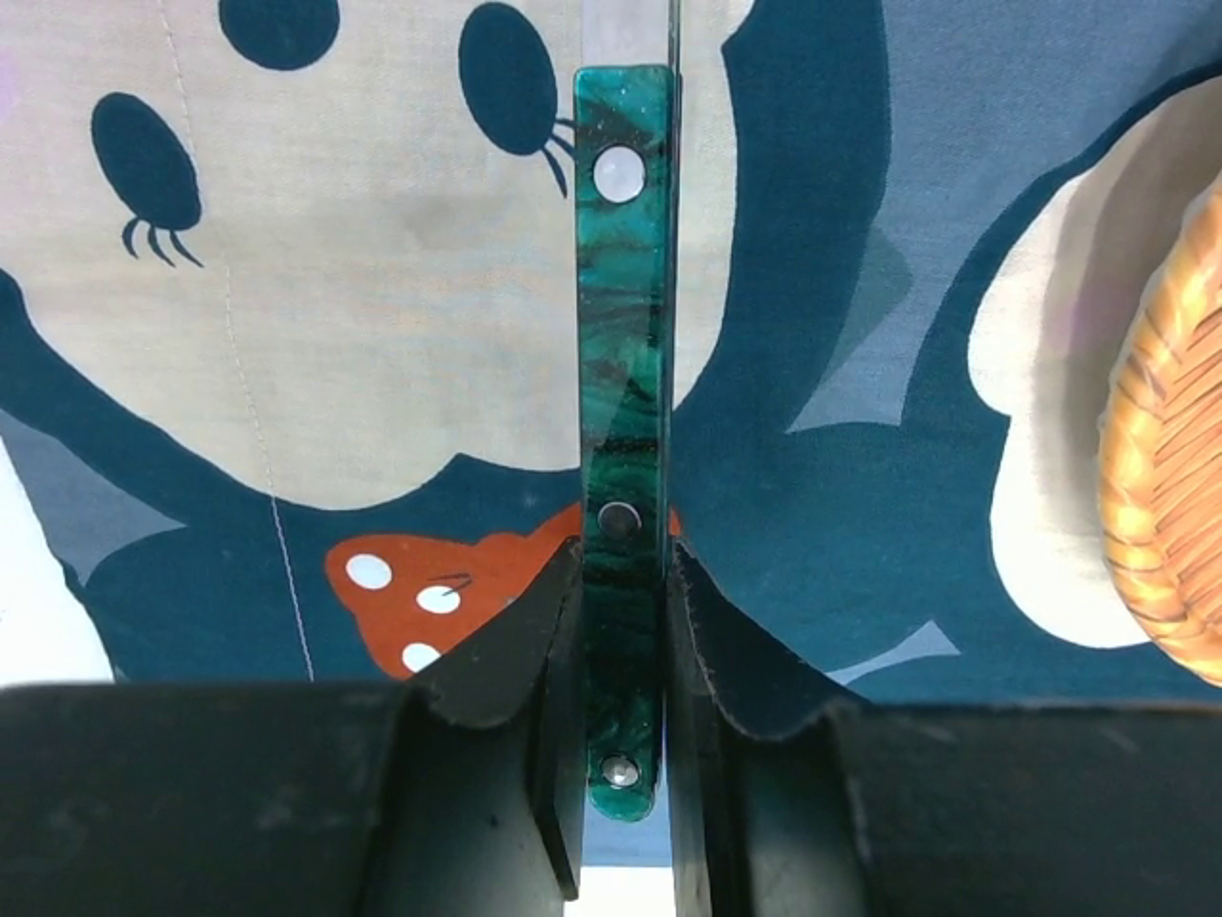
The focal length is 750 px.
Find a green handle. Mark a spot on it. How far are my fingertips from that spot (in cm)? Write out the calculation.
Where the fingertips would meet: at (626, 556), depth: about 14.9 cm
Green handle: at (627, 440), depth: about 10.8 cm
Ahead = object depth - fingertip depth = 10.8 - 14.9 = -4.1 cm
Right of the fingertips: about 0.0 cm
Down from the fingertips: about -2.2 cm
Straight-line distance = sqrt(ahead^2 + right^2 + down^2) = sqrt((-4.1)^2 + 0.0^2 + (-2.2)^2) = 4.7 cm
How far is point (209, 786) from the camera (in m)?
0.03
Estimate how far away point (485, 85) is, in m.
0.10
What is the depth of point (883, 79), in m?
0.11
